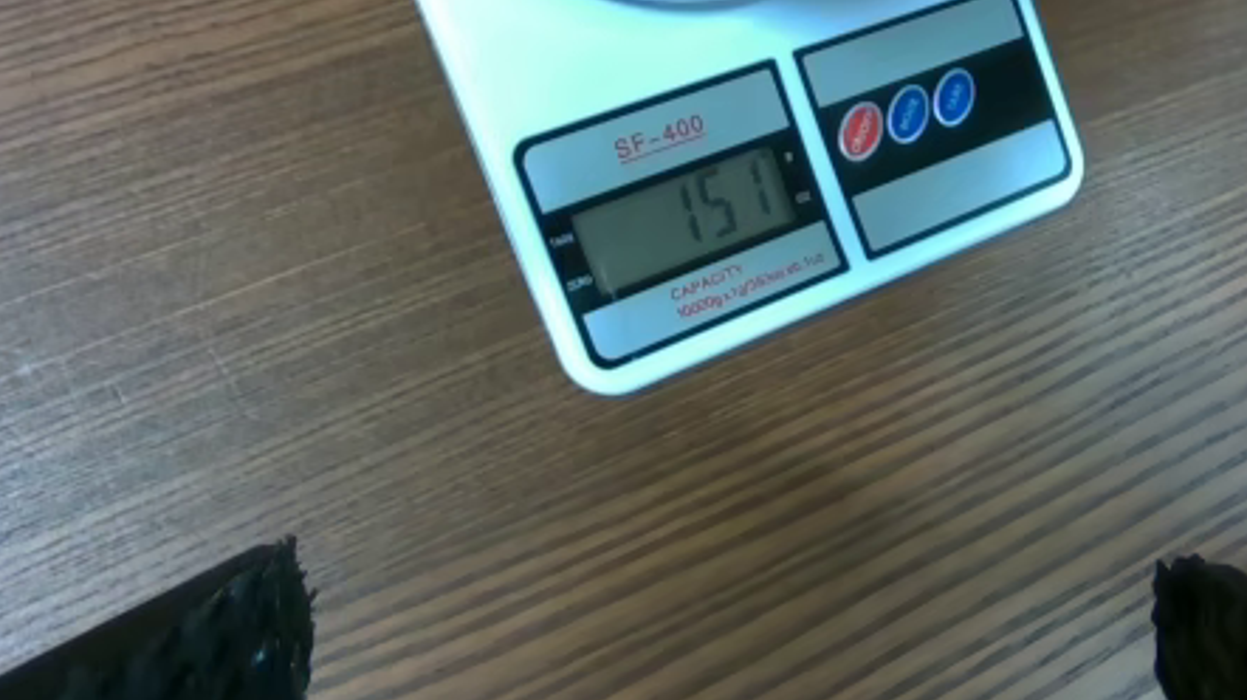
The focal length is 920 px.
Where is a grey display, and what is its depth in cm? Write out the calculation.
Pixel: (712, 207)
Edge pixels: (587, 257), (779, 181)
Size in the image = sqrt((779 - 587)^2 + (257 - 181)^2) = 206 px
Actual size ≈ 5.0 cm
Distance from the camera = focal length * actual size / size in the image = 920 * 5.0 / 206 = 22.3 cm
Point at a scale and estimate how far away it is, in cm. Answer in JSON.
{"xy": [763, 105], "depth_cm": 22.3}
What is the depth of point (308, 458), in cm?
20.4
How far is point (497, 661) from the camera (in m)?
0.208
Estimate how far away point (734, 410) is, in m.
0.231
